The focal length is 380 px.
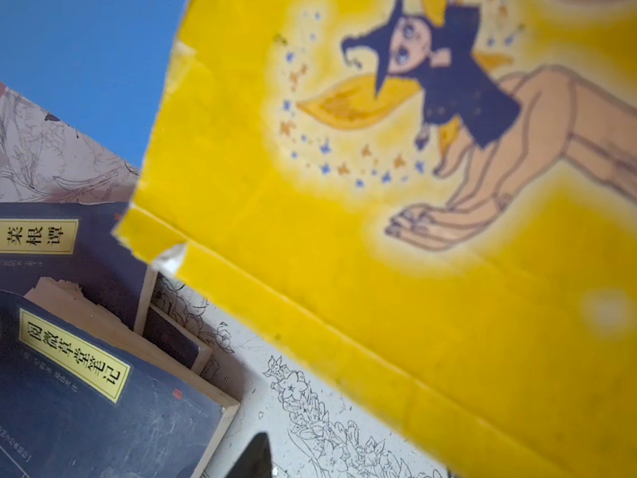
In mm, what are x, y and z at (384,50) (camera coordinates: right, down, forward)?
(12, -31, 66)

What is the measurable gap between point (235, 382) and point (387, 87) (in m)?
0.281

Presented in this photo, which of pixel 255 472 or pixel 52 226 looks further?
pixel 52 226

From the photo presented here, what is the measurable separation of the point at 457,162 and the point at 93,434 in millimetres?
334

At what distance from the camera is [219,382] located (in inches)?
12.17

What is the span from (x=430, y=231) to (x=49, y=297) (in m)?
0.334

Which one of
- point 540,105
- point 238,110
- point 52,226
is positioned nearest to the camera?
point 540,105

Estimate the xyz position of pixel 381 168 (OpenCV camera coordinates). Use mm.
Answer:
(11, -11, 64)

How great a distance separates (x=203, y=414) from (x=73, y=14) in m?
0.244

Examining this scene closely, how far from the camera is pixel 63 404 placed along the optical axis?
1.013 feet

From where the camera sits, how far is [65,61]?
22.6cm

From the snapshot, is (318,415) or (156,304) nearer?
(318,415)

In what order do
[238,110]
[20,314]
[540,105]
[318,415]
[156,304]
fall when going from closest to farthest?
[540,105] → [238,110] → [318,415] → [20,314] → [156,304]

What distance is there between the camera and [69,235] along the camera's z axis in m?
0.367

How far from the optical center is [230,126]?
76 millimetres

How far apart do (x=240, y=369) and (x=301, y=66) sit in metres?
0.270

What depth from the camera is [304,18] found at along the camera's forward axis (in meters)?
0.071

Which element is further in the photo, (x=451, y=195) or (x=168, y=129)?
(x=168, y=129)

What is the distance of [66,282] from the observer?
340 millimetres

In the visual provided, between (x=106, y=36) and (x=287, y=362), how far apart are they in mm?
220

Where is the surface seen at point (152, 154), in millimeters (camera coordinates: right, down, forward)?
(-34, -16, 83)

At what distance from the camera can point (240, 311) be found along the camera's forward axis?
0.072m

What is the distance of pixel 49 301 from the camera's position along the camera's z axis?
305 mm
